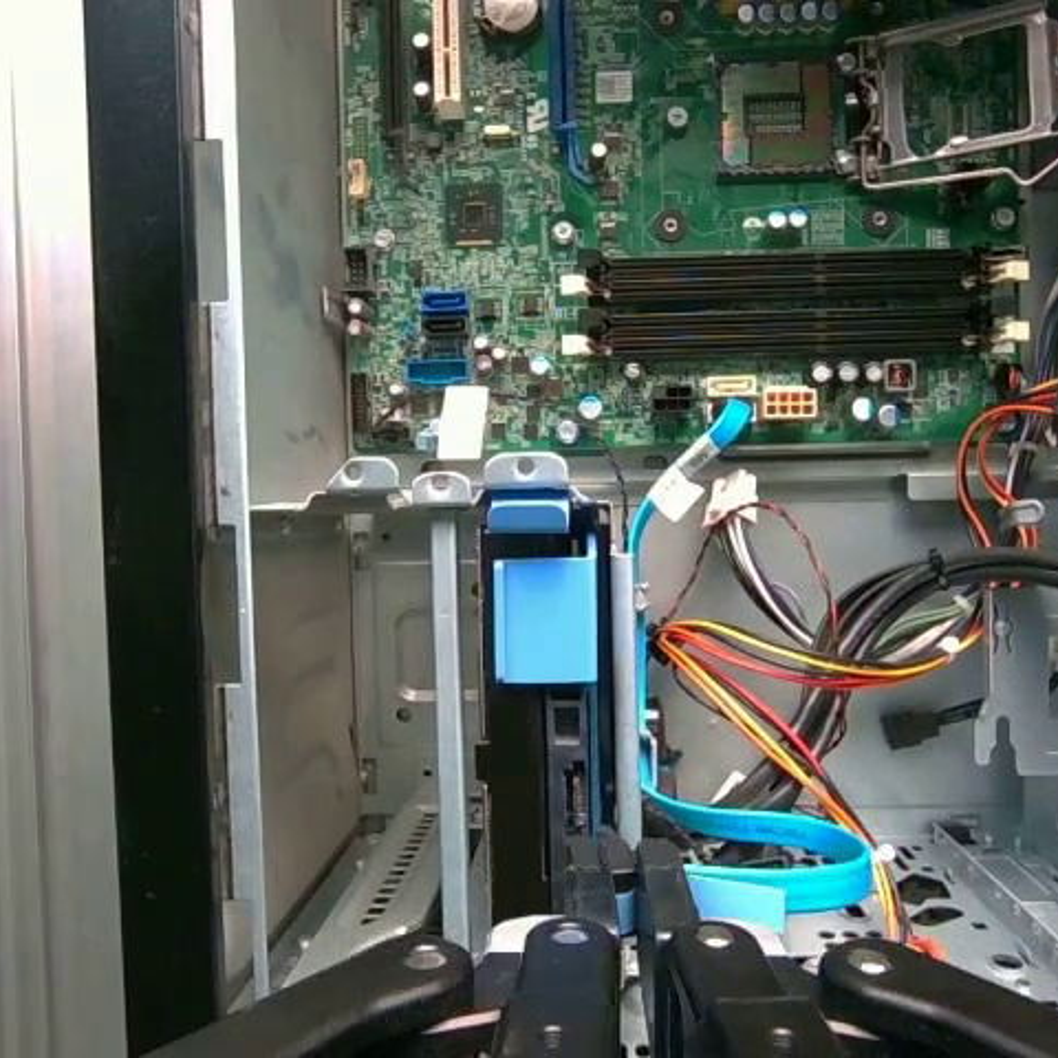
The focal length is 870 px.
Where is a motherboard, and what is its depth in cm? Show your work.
Position in the image: (613, 221)
Opposite edges: (347, 225), (1019, 225)
Span in the image = 1019 - 347 = 672 px
Physical span ≈ 24.2 cm
Distance from the camera = focal length * physical span / span in the image = 870 * 24.2 / 672 = 31.3 cm
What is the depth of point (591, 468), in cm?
32.4
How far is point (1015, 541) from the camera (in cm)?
29.6
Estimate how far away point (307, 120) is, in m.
0.288
